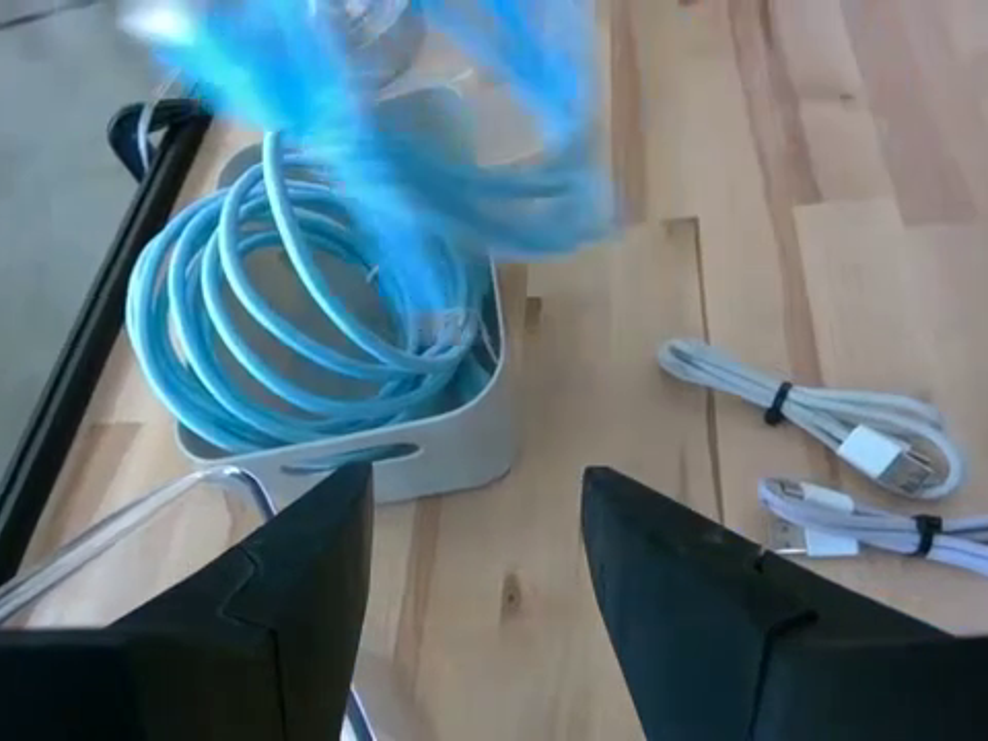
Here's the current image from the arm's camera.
### Is the bin at [433, 441] within a radius of 0.12 m around the gripper fingertips?
no

